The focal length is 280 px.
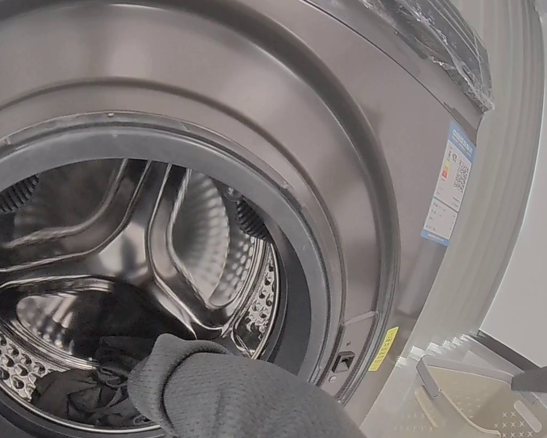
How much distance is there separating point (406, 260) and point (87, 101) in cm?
26.0

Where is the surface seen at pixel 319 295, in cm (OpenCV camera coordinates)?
(3.6, 5.7, 20.5)

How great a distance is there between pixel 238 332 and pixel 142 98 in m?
0.47

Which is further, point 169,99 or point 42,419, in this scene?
point 42,419

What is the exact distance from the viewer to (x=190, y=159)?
140mm

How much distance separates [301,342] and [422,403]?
459 millimetres

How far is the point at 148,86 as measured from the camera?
0.418ft

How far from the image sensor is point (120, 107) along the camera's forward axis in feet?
0.40

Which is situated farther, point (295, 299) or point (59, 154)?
point (295, 299)

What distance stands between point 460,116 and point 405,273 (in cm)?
15.6

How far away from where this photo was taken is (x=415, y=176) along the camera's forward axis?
0.726 feet

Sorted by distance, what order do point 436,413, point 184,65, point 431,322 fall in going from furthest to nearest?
point 431,322, point 436,413, point 184,65

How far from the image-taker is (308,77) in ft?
0.53

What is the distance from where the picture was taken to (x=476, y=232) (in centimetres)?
130.7

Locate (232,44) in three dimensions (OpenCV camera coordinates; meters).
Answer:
(-0.018, -0.094, 0.140)

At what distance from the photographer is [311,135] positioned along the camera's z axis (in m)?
0.17

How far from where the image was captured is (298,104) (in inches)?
6.50

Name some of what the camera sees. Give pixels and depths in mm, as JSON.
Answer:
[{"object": "drum", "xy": [92, 289], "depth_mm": 372}]
